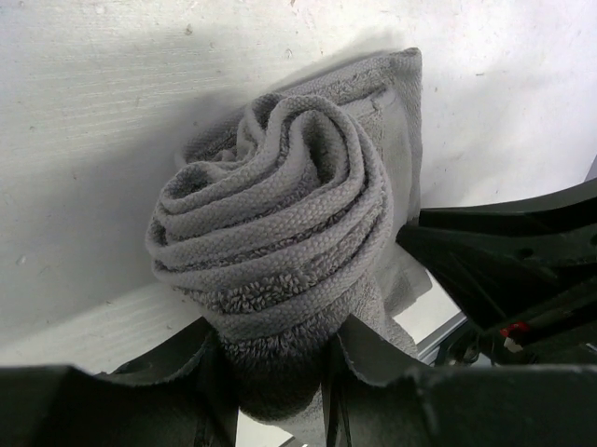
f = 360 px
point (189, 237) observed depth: 0.088 meters
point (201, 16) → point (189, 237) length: 0.077 meters
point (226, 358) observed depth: 0.083 meters
